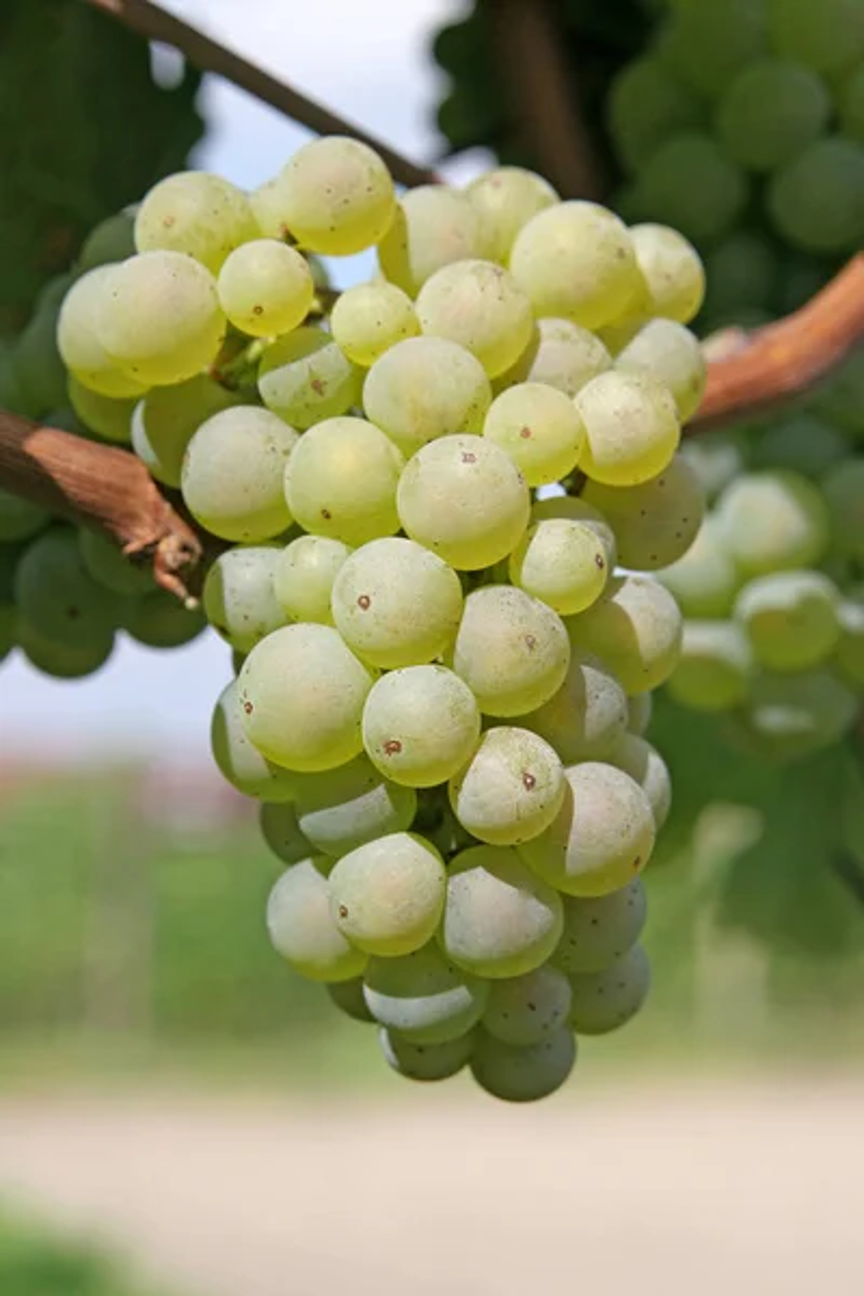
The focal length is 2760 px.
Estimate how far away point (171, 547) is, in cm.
32.1
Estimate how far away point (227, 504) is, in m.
0.314
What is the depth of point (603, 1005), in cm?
33.2
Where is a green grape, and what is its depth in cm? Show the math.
Location: (305, 698)
Opposite edges: (292, 627), (316, 772)
Size in the image = √((316 - 292)² + (772 - 627)²) = 147 px
Physical size ≈ 1.6 cm
Distance = focal length · physical size / size in the image = 2760 · 1.6 / 147 = 30.0 cm
